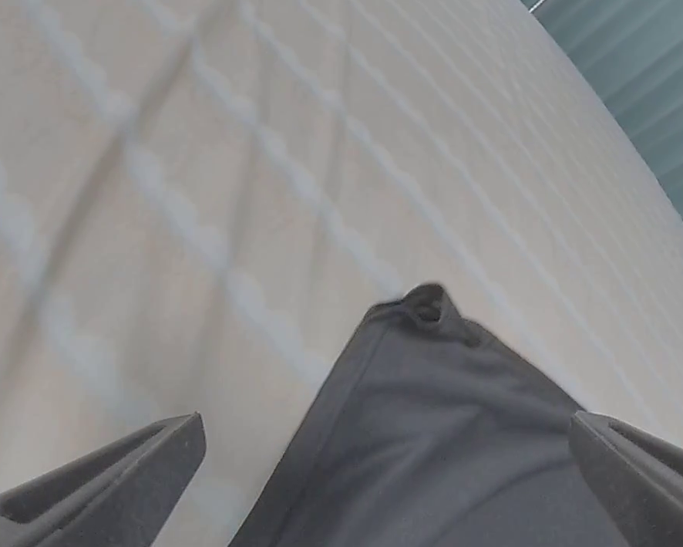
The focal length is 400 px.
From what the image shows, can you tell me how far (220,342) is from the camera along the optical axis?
0.185 m

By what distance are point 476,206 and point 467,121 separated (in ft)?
0.378

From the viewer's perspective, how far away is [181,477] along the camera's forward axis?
0.313ft

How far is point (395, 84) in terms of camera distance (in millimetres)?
346

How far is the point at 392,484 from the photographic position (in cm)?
19.5

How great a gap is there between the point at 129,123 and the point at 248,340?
13.2 cm

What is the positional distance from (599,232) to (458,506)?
44.3 cm

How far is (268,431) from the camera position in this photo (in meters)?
0.182

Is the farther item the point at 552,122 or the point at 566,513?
the point at 552,122

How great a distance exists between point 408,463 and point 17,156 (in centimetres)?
24.9

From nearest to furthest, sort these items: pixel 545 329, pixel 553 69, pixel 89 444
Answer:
pixel 89 444, pixel 545 329, pixel 553 69

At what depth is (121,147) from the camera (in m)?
0.188

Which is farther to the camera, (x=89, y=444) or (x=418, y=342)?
(x=418, y=342)

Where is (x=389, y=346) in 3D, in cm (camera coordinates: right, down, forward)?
(2.7, 4.1, 22.6)

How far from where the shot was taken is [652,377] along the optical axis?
1.387 feet

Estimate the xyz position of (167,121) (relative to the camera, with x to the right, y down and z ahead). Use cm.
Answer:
(-10.0, -8.3, 20.8)

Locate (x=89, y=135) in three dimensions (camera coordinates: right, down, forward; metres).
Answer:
(-0.131, -0.067, 0.181)

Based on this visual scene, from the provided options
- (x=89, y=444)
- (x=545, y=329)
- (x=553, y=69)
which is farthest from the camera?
(x=553, y=69)

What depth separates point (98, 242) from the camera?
16.9 cm

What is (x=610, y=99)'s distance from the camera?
3.692 feet

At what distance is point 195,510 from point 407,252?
0.642 feet

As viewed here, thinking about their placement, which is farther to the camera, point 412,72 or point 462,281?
point 412,72

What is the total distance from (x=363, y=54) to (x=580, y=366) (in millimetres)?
360
